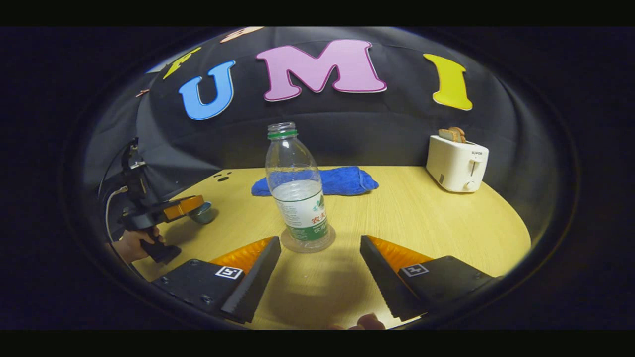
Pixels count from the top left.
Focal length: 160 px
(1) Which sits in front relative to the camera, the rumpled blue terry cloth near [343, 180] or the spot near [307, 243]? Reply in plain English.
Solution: Depth-wise, of the rumpled blue terry cloth near [343, 180] and the spot near [307, 243], the nearer is the spot near [307, 243].
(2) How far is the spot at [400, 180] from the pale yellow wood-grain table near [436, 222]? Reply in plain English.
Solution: The spot at [400, 180] and the pale yellow wood-grain table near [436, 222] sit about 8.5 inches from each other.
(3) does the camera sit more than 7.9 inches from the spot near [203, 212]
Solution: yes
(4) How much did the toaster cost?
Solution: I can't tell the toaster's price from a photo.
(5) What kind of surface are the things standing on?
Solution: A light wooden table
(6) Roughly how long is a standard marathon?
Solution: About 42 kilometres
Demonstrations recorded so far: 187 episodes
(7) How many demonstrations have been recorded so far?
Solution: 187 episodes
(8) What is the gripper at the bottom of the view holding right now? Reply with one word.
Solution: Nothing
